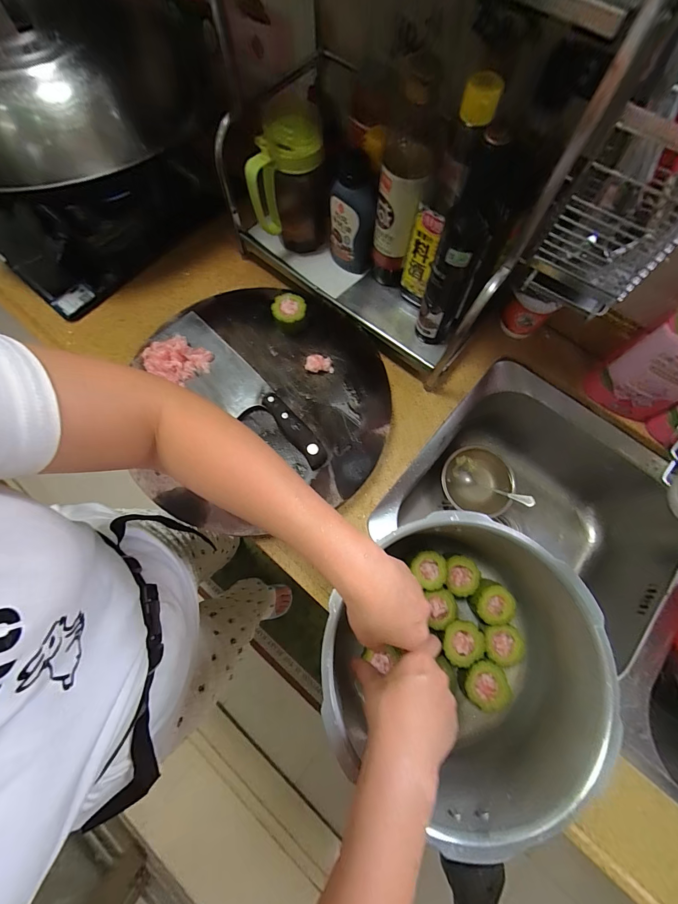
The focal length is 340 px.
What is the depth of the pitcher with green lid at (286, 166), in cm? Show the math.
Edge pixels: (289, 98), (297, 253)
Real size ≈ 22.2 cm
Size in pixels = √((297 - 289)² + (253 - 98)²) = 155 px
Distance = focal length · real size / size in pixels = 340 · 22.2 / 155 = 48.7 cm
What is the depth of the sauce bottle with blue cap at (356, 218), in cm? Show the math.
Edge pixels: (357, 148), (348, 272)
Real size ≈ 17.6 cm
Size in pixels = √((357 - 348)² + (272 - 148)²) = 124 px
Distance = focal length · real size / size in pixels = 340 · 17.6 / 124 = 48.3 cm
